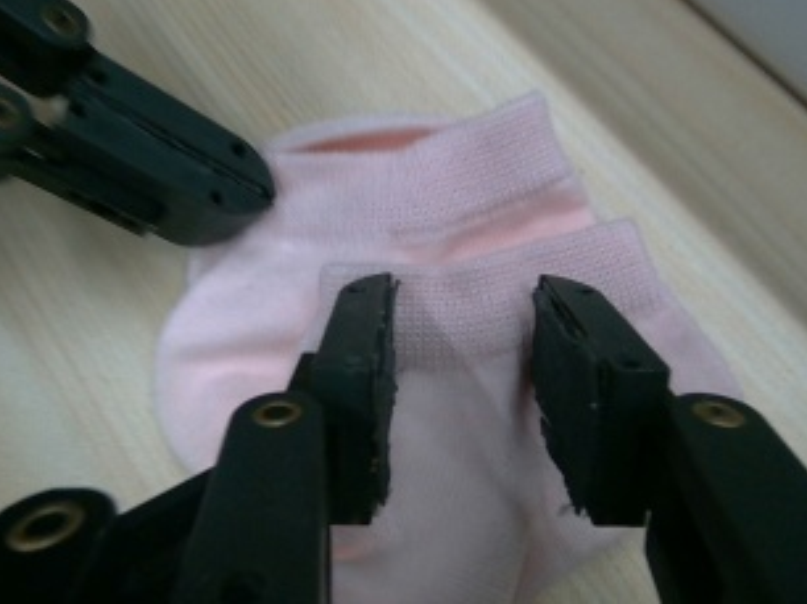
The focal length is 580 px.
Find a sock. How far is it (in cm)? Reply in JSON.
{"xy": [410, 188], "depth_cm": 10.2}
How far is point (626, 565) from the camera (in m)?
0.107
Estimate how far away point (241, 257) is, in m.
0.108
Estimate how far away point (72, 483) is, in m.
0.120
